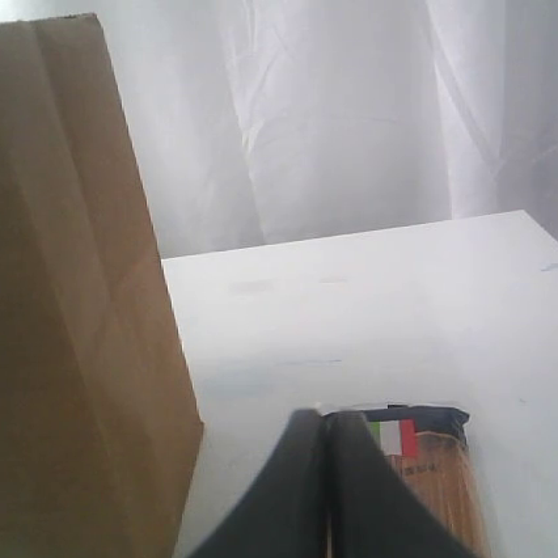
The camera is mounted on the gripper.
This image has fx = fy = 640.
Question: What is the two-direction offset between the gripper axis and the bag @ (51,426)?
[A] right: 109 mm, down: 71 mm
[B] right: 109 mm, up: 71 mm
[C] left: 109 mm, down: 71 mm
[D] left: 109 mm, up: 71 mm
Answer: C

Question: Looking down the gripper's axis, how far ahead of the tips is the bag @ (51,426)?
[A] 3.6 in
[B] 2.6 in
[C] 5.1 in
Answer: C

